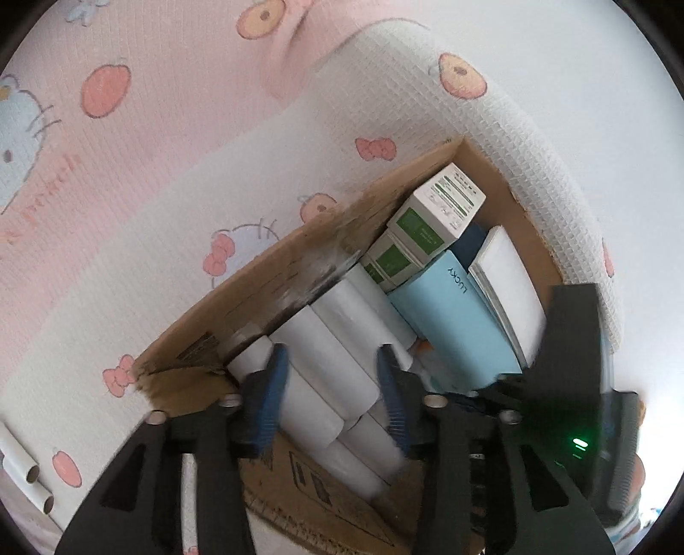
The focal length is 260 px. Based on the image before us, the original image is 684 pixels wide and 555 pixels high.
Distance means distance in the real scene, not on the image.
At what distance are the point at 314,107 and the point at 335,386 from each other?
365 mm

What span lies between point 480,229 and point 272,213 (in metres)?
0.249

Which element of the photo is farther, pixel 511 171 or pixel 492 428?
pixel 511 171

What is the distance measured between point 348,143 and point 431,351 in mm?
291

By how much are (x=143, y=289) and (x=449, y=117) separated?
394 millimetres

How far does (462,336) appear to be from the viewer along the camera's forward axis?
20.7 cm

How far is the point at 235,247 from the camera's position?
0.299 metres

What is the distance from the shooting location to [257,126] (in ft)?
1.129

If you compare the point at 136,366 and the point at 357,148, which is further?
the point at 357,148

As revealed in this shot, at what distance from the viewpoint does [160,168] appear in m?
0.281

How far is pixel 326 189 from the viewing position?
353 mm

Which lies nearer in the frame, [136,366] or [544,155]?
[136,366]

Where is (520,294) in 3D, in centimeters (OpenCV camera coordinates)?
(18.0, 0.8, 21.7)

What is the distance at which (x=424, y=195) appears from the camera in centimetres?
18.4

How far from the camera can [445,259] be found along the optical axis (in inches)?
8.32

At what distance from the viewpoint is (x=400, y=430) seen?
0.237ft

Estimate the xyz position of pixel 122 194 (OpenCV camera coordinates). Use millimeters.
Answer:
(-299, -127, 253)

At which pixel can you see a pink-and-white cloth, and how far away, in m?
[170,170], 0.290 m
